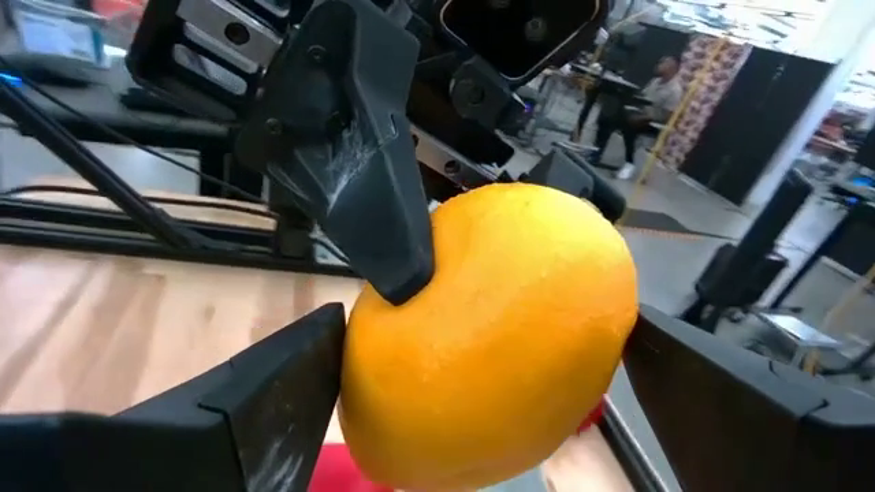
Query: Which side of the fingers is the orange green-stemmed fruit on, and how far over in cm? Format: JSON Use signs: + is right.
Result: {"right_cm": -0.3}
